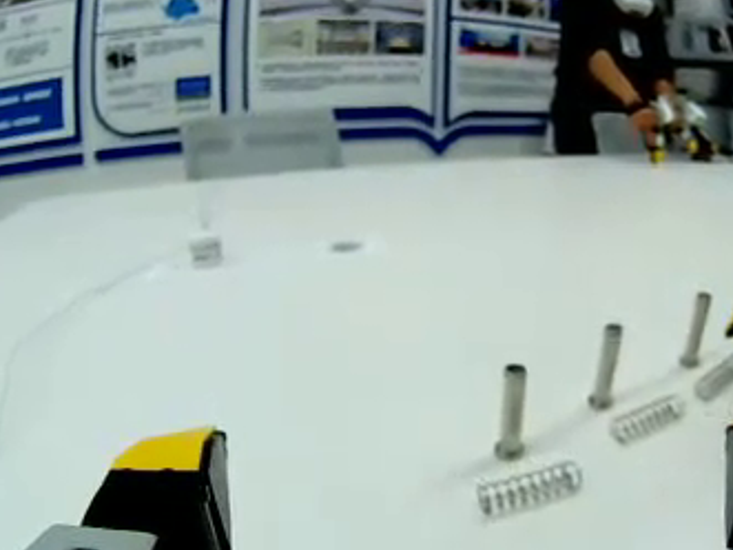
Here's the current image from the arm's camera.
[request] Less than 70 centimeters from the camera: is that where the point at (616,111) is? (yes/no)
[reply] No.
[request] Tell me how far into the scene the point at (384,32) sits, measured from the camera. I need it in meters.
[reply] I'd estimate 2.085 meters.
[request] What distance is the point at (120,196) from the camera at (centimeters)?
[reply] 94.3 centimeters or so.
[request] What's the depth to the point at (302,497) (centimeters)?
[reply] Roughly 22.7 centimeters from the viewpoint.
